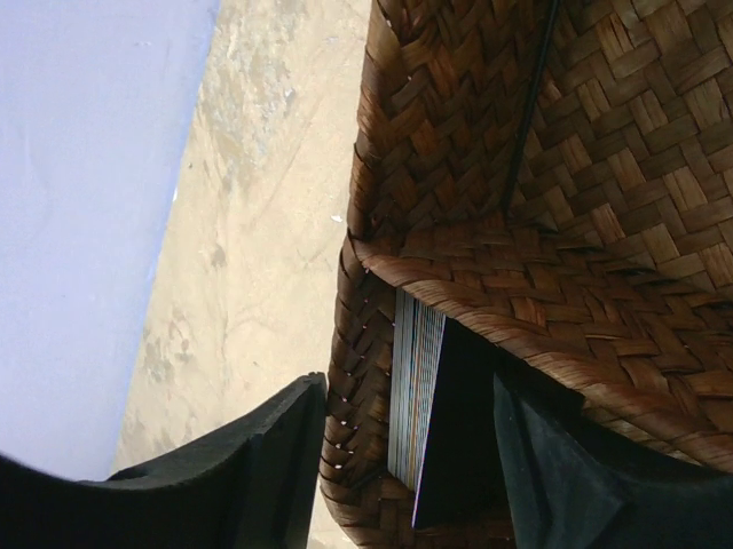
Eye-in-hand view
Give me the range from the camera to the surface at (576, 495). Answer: 8.6 cm
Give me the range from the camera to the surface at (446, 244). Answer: 13.4 cm
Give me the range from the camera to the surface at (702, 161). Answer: 12.8 cm
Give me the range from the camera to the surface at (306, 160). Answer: 26.4 cm
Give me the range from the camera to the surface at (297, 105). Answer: 25.9 cm
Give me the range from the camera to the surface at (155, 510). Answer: 6.3 cm
